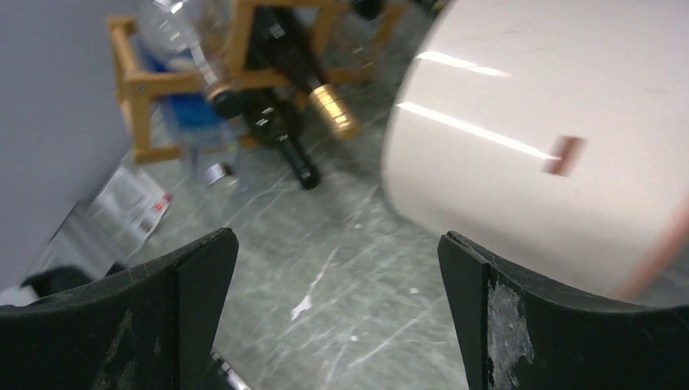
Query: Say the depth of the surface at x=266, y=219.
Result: 53.4 centimeters
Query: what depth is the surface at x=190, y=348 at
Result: 10.8 centimeters
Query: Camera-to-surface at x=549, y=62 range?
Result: 19.9 centimeters
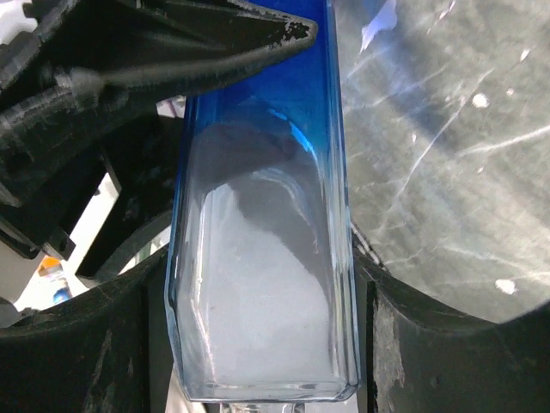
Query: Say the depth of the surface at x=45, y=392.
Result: 5.7 centimeters
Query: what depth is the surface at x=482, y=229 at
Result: 21.4 centimeters
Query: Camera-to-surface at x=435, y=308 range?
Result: 8.1 centimeters
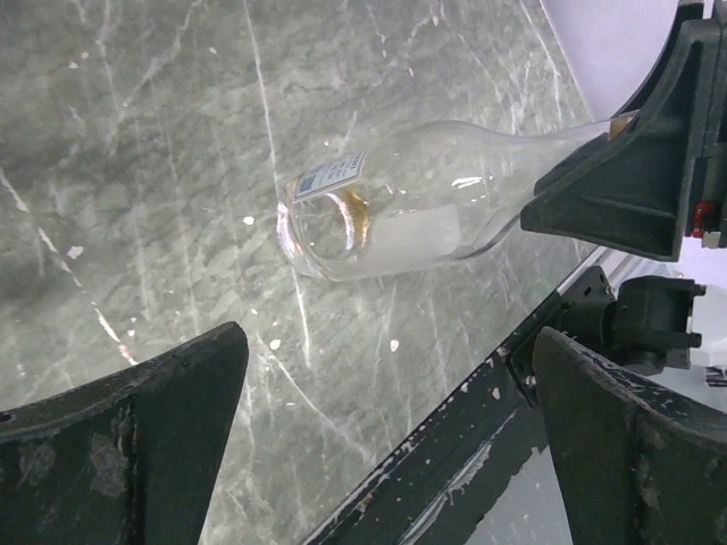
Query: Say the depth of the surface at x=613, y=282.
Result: 59.8 centimeters
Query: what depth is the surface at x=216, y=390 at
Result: 12.9 centimeters
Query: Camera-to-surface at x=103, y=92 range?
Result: 34.0 centimeters
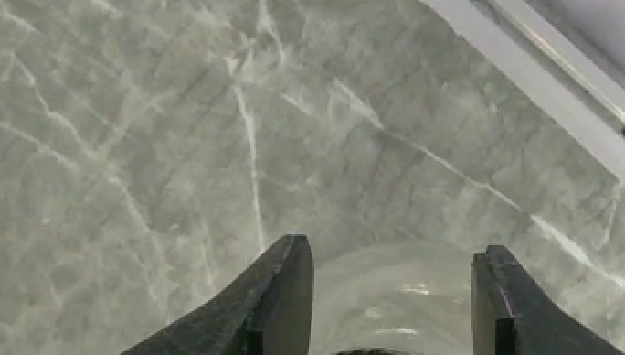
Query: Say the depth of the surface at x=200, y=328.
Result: 10.4 centimeters
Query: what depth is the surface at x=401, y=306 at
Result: 34.3 centimeters
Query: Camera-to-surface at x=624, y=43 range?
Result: 36.2 centimeters
